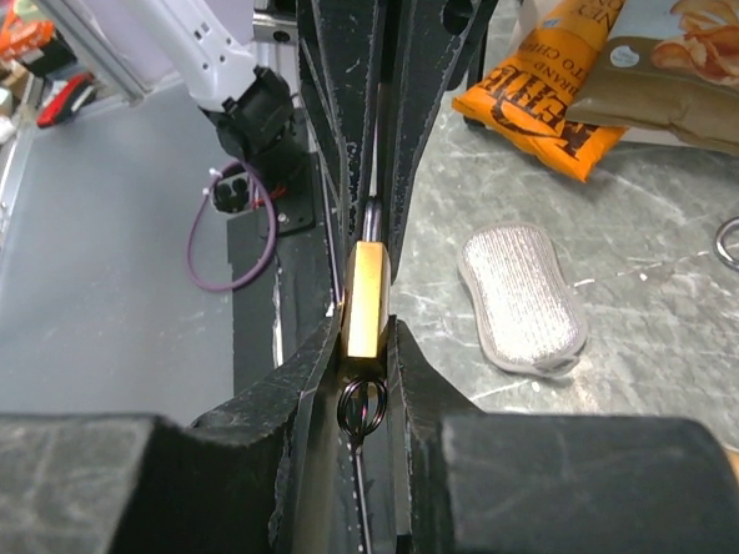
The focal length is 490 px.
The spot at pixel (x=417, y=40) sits 0.123 m from the camera.
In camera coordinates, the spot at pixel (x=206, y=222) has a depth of 0.629 m.
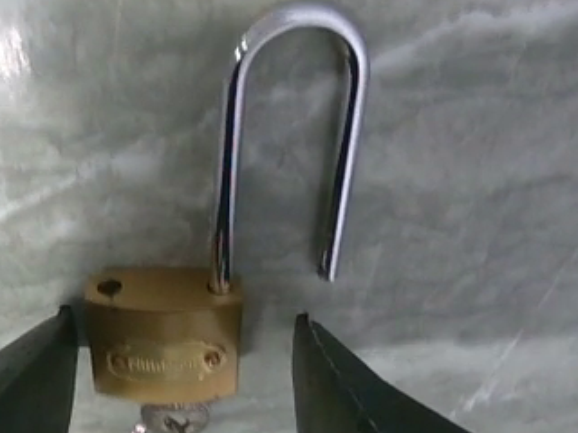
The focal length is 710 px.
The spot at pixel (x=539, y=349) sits 0.159 m from the camera.
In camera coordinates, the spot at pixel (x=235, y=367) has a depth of 0.141 m.
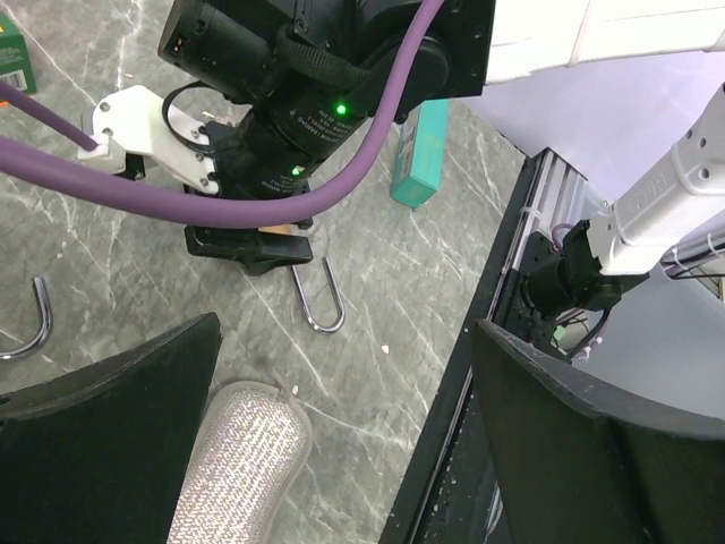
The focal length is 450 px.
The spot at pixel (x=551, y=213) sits 0.674 m from the camera.
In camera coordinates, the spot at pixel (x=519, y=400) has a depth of 0.102 m.
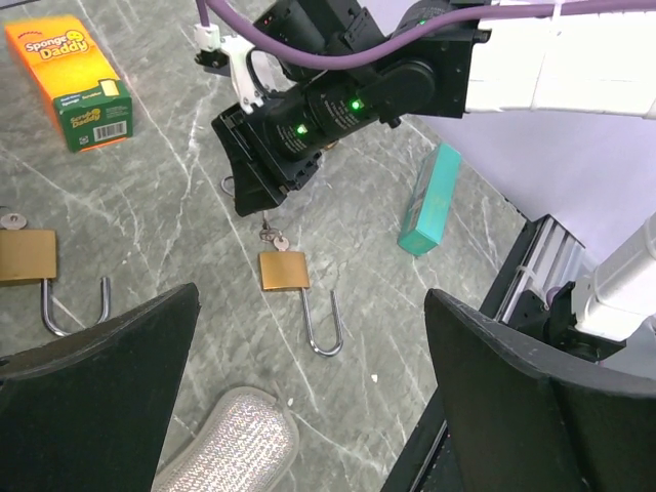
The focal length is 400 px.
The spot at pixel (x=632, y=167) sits 0.608 m from the camera.
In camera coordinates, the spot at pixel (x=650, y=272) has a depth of 0.356 m.
